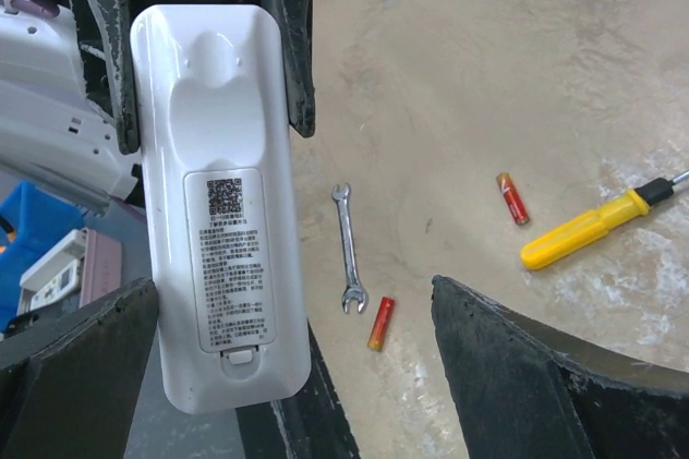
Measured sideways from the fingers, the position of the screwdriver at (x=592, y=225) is 19.1 centimetres to the right.
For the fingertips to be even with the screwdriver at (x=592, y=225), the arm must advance 11.6 centimetres.
